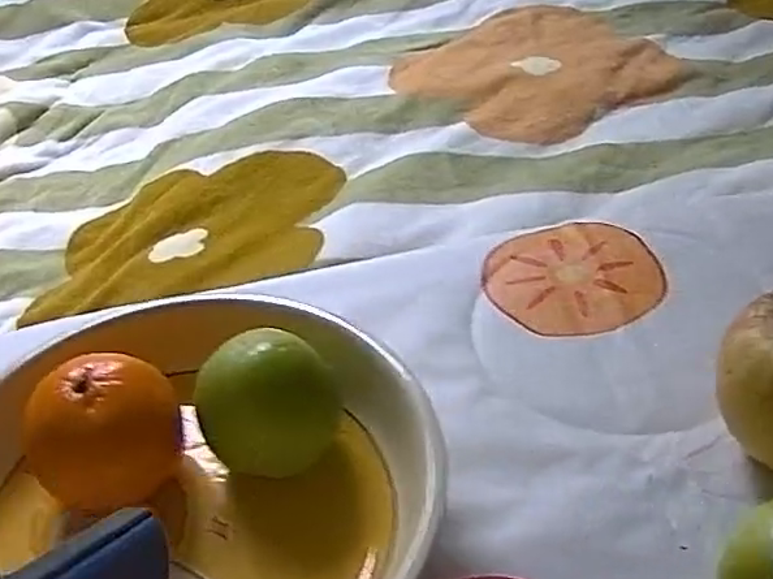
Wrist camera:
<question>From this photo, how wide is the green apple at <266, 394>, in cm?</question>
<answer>Looks like 5.3 centimeters.</answer>
